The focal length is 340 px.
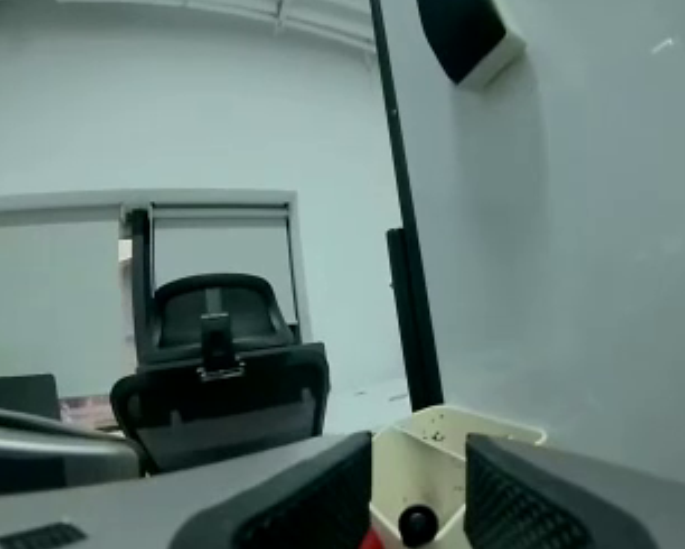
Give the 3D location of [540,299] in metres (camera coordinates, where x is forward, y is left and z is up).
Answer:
(0.173, -0.113, -0.015)

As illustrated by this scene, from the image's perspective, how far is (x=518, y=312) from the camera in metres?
0.19

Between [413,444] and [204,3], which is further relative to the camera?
[204,3]

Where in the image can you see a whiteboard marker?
(415,527)

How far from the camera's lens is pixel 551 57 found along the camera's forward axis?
5.70 inches

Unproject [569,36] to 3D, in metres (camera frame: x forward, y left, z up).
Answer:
(0.132, -0.115, 0.130)

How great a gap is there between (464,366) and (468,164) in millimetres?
152

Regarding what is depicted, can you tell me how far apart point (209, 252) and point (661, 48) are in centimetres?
187.8

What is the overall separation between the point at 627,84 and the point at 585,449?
0.19m

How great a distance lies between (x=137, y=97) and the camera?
1.57 m

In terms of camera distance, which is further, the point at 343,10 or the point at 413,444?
the point at 343,10

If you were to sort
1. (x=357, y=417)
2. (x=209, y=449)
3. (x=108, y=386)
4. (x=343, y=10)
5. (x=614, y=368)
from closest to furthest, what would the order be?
(x=614, y=368) → (x=209, y=449) → (x=357, y=417) → (x=108, y=386) → (x=343, y=10)

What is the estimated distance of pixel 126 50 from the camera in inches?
61.52

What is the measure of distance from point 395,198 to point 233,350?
5.178 feet

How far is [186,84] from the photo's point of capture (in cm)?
167.3

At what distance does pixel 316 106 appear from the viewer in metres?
1.94

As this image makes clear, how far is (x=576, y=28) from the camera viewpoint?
12.7cm

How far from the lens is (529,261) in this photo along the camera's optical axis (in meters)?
0.18
